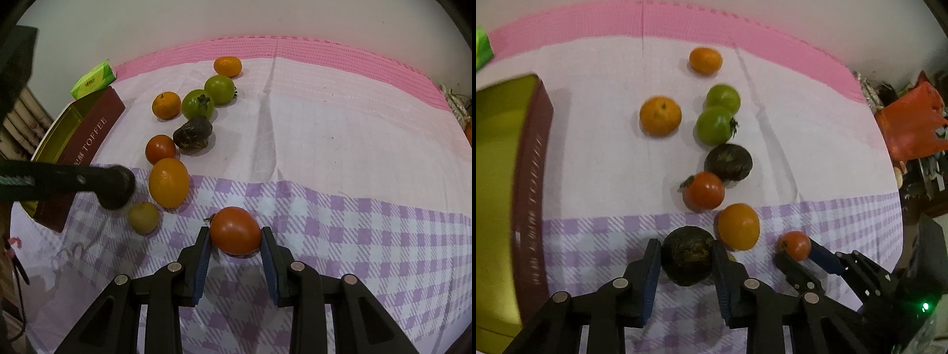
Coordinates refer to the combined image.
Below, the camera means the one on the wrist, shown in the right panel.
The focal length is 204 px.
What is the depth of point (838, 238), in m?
0.207
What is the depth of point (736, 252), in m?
0.170
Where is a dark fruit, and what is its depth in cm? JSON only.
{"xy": [688, 256], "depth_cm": 11.4}
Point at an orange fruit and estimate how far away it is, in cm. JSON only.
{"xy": [738, 226], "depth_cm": 14.7}
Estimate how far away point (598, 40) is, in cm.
20.2
